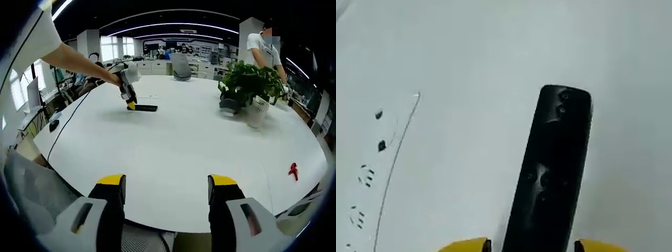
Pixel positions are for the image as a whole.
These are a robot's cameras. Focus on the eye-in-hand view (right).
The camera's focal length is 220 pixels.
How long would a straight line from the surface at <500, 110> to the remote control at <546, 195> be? 7.2 cm
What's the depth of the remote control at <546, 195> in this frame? 12.7 cm
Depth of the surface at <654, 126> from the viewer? 13.4 cm
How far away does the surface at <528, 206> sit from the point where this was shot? 12.7 cm
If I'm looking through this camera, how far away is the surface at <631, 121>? 14.0 cm
